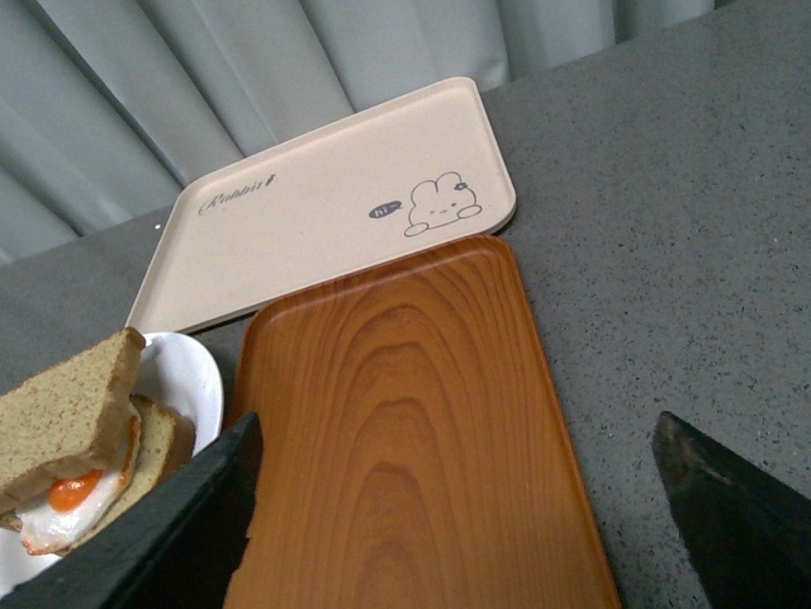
Estimate how far from the lens the plate at (179, 373) is. A rough figure will do.

about 39 cm

Would the gripper have to move left or right to meet the plate at (179, 373)?

left

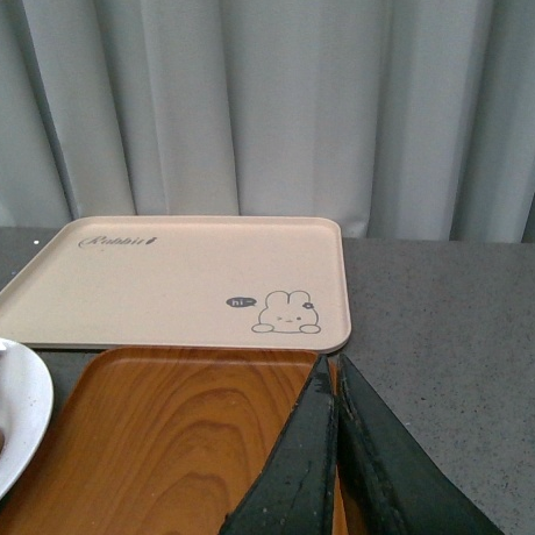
Estimate how far from the lens the plate at (11, 383) is. A rough figure will do.

about 37 cm

Would the gripper have to move left or right to meet the plate at (11, 383)?

left

